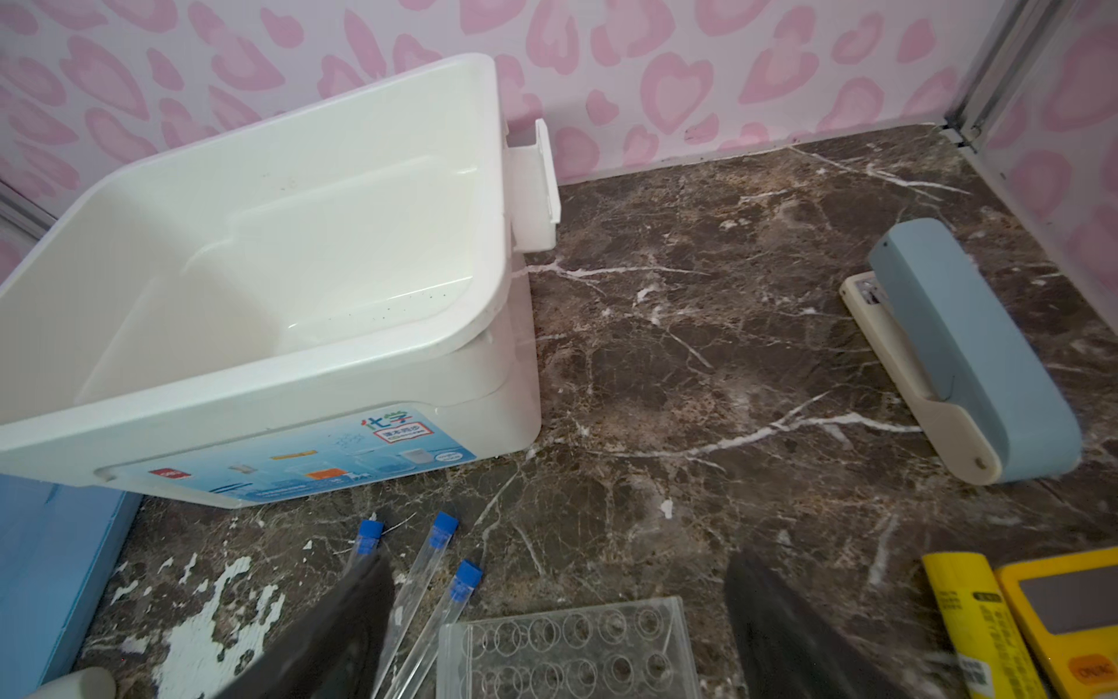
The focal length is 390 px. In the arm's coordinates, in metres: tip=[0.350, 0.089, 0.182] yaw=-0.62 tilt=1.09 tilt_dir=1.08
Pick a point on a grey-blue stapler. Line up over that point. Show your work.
Grey-blue stapler: at (968, 357)
Spot straight below the gripper: (617, 615)
Error right in the image ≈ 0.206 m
Error up in the image ≈ 0.106 m
Image right, in the arm's axes = (cos(yaw), sin(yaw)) = (cos(-0.62), sin(-0.62)) = (0.814, -0.581)
Image up, in the arm's axes = (-sin(yaw), cos(yaw)) = (0.581, 0.814)
Move = error right × image right + error up × image up = 0.206 × (0.814, -0.581) + 0.106 × (0.581, 0.814) = (0.229, -0.033) m
Goal = tip + move = (0.350, 0.089) + (0.229, -0.033) = (0.579, 0.056) m
Length of the move = √(0.229² + (-0.033)²) = 0.231 m
Lined up to begin with (within 0.02 m)? 0.231 ≥ 0.02, so no
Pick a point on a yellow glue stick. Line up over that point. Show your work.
Yellow glue stick: at (974, 624)
Spot straight below the gripper: (617, 615)
Error right in the image ≈ 0.168 m
Error up in the image ≈ -0.007 m
Image right, in the arm's axes = (cos(yaw), sin(yaw)) = (cos(-0.62), sin(-0.62)) = (0.814, -0.581)
Image up, in the arm's axes = (-sin(yaw), cos(yaw)) = (0.581, 0.814)
Move = error right × image right + error up × image up = 0.168 × (0.814, -0.581) + (-0.007) × (0.581, 0.814) = (0.133, -0.103) m
Goal = tip + move = (0.350, 0.089) + (0.133, -0.103) = (0.483, -0.014) m
Length of the move = √(0.133² + (-0.103)²) = 0.168 m
Lined up to begin with (within 0.02 m)? 0.168 ≥ 0.02, so no
